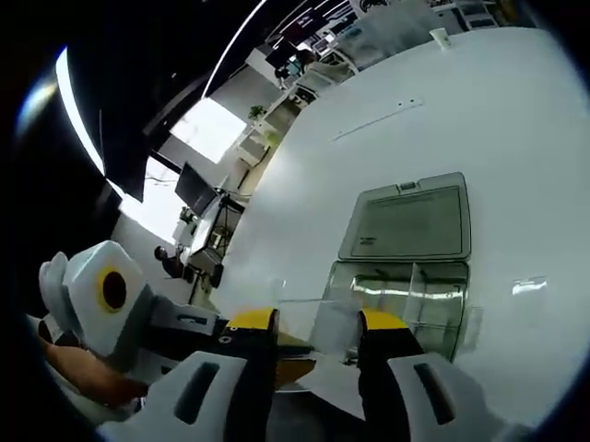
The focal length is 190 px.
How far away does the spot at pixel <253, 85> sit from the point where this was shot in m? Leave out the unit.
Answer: 4.3
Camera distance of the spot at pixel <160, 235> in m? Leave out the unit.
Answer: 3.2
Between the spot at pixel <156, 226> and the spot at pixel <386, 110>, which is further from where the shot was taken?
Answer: spot at pixel <156, 226>
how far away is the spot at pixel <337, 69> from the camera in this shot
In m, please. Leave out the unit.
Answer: 1.5
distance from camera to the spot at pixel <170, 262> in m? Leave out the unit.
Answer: 2.5
